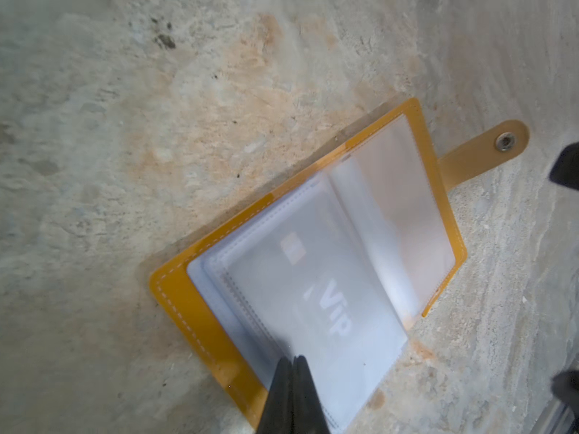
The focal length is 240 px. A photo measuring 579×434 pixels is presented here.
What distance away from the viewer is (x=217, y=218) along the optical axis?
0.331ft

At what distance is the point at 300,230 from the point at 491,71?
211 millimetres

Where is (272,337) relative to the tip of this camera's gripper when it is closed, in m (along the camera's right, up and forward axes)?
(-0.006, 0.011, 0.004)

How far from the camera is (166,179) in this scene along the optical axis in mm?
94

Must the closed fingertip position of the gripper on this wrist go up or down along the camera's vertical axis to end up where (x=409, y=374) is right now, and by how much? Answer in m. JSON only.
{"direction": "down", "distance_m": 0.034}

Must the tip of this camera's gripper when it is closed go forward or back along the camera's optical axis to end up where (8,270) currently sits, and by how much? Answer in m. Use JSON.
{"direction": "back", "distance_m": 0.017}

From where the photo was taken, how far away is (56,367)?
76 mm

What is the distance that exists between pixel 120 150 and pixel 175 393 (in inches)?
3.41

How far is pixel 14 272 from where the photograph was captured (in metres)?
0.074

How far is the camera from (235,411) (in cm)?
9.7

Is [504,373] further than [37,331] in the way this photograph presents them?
Yes

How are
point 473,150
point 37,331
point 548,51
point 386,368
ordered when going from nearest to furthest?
point 37,331, point 386,368, point 473,150, point 548,51

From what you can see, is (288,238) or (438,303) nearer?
(288,238)

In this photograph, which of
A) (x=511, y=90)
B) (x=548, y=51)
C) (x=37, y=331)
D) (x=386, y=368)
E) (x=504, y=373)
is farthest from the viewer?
(x=548, y=51)

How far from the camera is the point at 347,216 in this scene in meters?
0.118

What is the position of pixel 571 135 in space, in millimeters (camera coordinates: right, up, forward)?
(295, 79, 257)

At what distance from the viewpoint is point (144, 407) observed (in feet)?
0.279

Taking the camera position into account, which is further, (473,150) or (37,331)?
(473,150)

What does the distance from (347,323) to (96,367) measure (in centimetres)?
9.8

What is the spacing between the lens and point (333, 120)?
0.422 ft

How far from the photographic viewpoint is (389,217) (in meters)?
0.133

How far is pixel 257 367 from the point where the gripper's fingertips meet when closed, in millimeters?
13

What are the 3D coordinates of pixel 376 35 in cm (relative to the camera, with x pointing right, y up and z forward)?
(5.0, 9.7, 14.5)

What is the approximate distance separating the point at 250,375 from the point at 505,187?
0.768 feet

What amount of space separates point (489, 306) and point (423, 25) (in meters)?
0.193

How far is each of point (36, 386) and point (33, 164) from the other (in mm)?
66

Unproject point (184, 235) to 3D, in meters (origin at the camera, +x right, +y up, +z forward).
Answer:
(-0.041, -0.007, 0.095)
